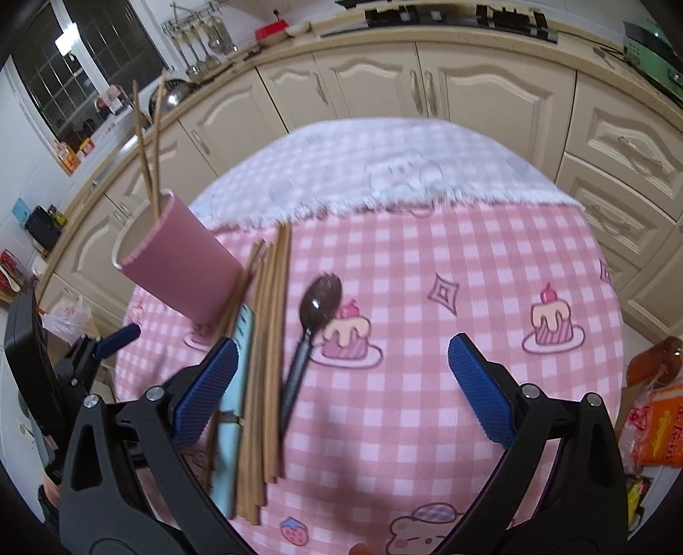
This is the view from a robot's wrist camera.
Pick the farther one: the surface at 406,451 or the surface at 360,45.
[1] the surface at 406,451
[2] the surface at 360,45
[2] the surface at 360,45

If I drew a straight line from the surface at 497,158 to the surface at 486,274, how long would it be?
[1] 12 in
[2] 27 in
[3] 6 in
[3] 6 in

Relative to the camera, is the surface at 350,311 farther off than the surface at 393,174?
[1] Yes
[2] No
[2] No

